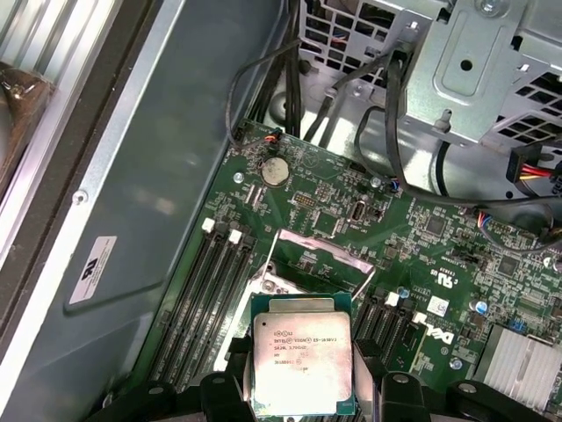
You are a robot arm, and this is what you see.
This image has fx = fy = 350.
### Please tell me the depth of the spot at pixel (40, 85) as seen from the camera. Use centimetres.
28

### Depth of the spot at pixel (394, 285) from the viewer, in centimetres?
25

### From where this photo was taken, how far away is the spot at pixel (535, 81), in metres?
0.19

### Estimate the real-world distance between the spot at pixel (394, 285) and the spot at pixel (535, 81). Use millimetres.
150

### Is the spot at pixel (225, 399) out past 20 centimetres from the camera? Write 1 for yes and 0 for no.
0

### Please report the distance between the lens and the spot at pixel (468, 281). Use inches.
10

